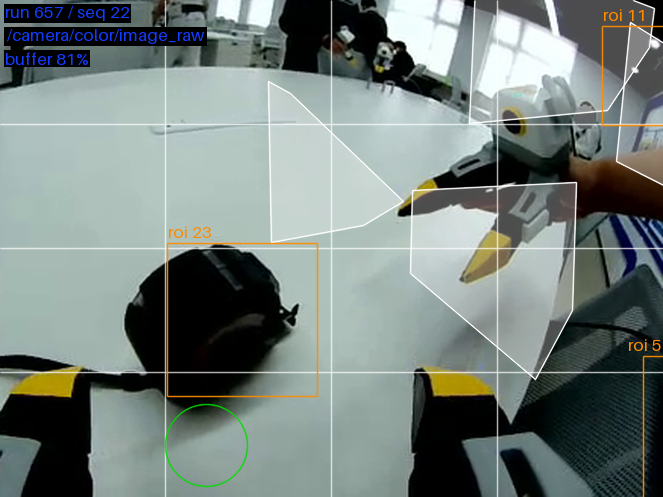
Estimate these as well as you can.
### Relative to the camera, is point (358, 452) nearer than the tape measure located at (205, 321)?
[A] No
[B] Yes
A

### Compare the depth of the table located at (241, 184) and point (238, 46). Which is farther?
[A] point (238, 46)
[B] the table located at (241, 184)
A

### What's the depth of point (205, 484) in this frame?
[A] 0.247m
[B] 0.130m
B

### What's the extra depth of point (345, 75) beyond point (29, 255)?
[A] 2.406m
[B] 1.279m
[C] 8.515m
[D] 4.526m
B

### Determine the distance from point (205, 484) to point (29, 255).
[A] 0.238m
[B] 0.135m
A

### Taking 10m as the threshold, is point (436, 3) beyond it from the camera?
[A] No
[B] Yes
A

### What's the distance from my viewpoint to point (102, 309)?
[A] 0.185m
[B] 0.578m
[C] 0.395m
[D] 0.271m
A

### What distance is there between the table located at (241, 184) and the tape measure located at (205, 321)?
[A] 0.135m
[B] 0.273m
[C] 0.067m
B

